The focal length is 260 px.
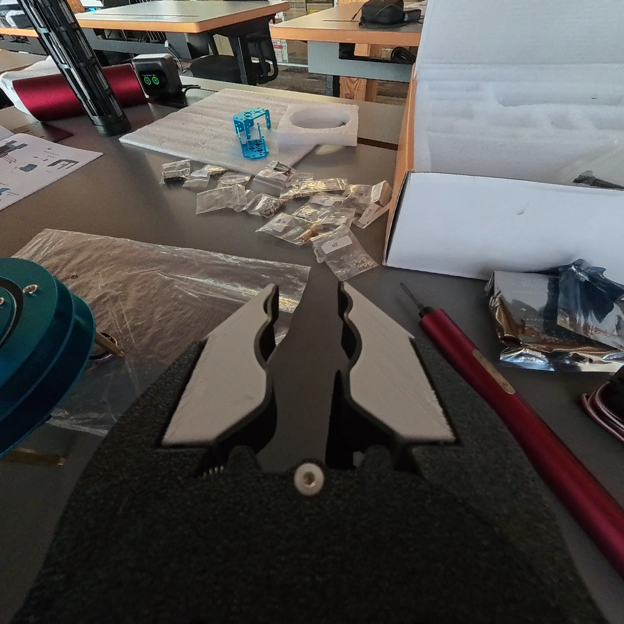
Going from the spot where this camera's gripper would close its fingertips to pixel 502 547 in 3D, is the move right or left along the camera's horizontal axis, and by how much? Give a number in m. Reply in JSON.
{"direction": "right", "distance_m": 0.032}

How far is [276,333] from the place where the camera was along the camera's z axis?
204mm

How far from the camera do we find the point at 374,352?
0.088m

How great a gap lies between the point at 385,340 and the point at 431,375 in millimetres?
19

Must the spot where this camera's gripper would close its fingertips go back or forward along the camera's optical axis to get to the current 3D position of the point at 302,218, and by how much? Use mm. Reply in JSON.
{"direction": "forward", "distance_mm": 132}

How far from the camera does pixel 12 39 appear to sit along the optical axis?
2.074 meters

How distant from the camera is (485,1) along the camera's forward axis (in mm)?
269

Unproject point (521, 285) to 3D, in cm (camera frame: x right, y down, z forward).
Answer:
(15.7, -2.0, 19.6)

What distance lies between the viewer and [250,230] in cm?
28.3

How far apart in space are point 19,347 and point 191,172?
303 millimetres

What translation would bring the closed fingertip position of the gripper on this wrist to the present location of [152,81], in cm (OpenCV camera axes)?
(-33.5, -47.1, 40.1)

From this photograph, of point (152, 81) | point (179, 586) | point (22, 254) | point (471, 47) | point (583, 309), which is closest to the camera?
point (179, 586)

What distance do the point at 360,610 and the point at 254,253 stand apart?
0.832 feet

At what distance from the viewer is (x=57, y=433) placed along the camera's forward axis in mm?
168

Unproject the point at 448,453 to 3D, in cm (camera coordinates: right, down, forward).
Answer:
(3.1, 3.2, 6.0)

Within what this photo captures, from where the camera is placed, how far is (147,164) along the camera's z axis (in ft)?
1.265

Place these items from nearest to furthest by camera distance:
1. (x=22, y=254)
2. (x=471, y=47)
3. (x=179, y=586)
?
(x=179, y=586) < (x=22, y=254) < (x=471, y=47)

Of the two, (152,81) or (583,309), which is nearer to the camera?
(583,309)

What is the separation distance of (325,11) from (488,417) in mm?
1827

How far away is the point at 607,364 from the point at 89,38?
2691 mm

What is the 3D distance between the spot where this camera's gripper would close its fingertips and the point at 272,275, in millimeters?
98

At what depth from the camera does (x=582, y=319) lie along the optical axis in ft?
0.563

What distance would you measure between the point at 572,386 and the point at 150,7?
2.737 meters

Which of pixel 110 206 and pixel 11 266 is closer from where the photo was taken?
pixel 11 266

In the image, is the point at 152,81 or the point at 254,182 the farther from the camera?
the point at 152,81

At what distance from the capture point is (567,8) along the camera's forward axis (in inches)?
10.29

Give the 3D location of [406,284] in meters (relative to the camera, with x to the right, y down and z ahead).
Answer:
(0.083, -0.024, 0.229)
